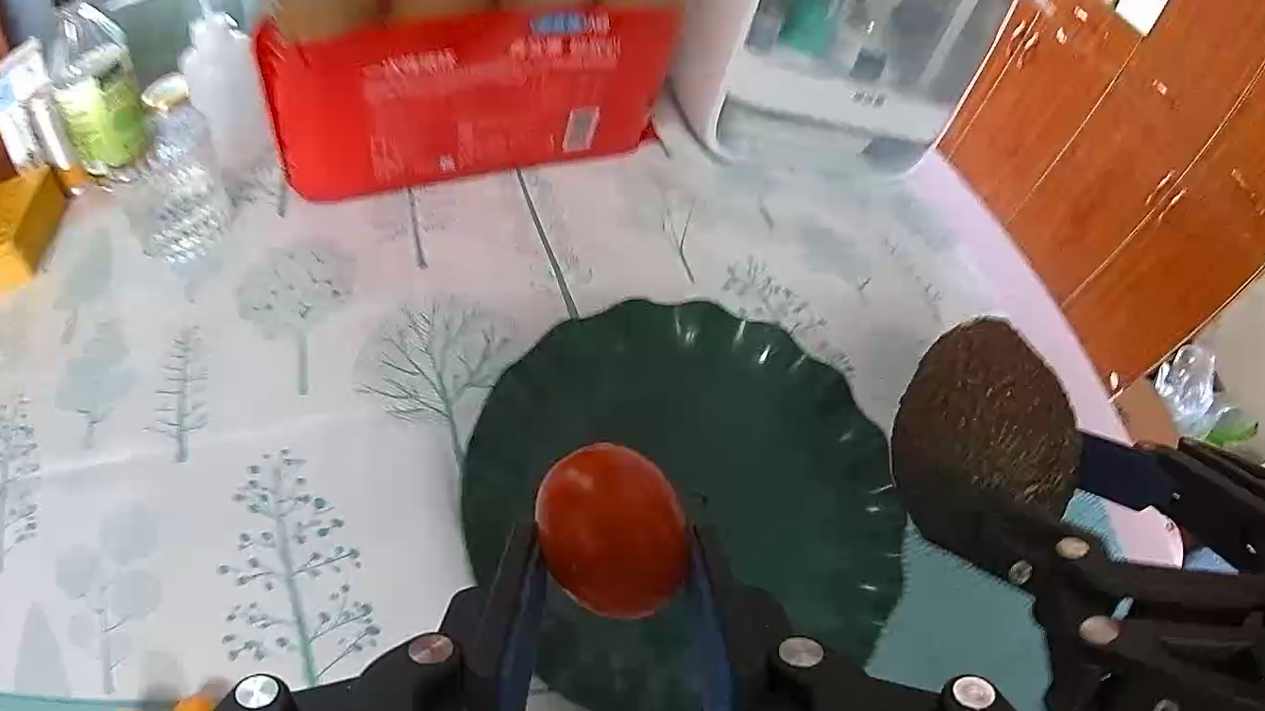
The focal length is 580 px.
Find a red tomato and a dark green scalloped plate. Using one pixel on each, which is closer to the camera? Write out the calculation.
Red tomato: at (611, 520), depth: about 10.7 cm
Dark green scalloped plate: at (768, 452), depth: about 32.2 cm
Depths: 10.7 < 32.2
Closer: red tomato
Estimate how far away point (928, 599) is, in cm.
30.1
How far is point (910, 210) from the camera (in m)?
0.497
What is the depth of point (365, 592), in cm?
25.4
